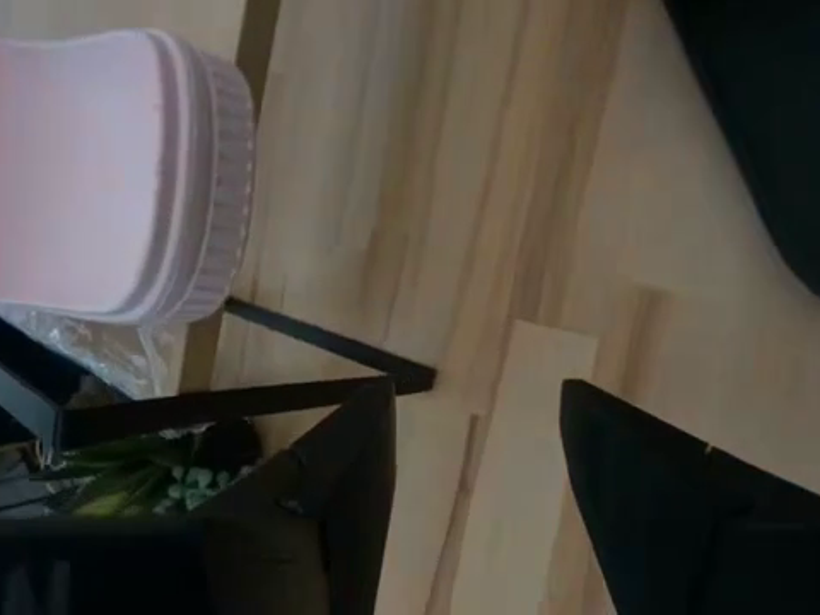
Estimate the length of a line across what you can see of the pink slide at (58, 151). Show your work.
Real size ≈ 7.7 cm
Edges: (41, 312), (71, 40)
Size in pixels = √((71 − 41)² + (312 − 40)²) = 274 px
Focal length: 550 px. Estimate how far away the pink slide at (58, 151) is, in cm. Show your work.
Distance = focal length × real size / size in pixels = 550 × 7.7 / 274 = 15.5 cm
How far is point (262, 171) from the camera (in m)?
0.368
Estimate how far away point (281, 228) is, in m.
0.357
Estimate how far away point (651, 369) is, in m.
0.234
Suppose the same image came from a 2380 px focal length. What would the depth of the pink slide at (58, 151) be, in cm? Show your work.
Distance = focal length × real size / size in pixels = 2380 × 7.7 / 274 = 66.9 cm
